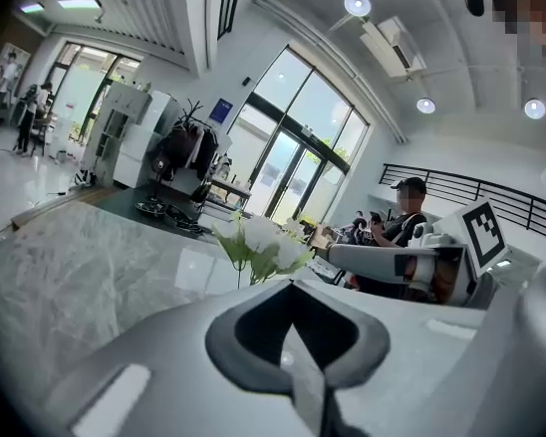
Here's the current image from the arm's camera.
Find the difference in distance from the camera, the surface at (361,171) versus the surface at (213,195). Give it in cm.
Around 146 cm
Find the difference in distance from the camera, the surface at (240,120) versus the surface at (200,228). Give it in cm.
Around 83 cm
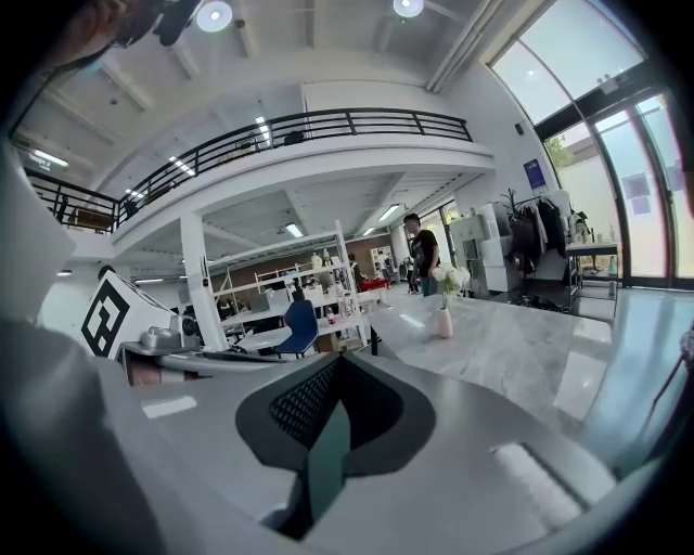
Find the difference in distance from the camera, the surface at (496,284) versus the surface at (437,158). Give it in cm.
Around 42 cm
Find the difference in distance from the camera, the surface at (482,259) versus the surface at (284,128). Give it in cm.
Around 77 cm
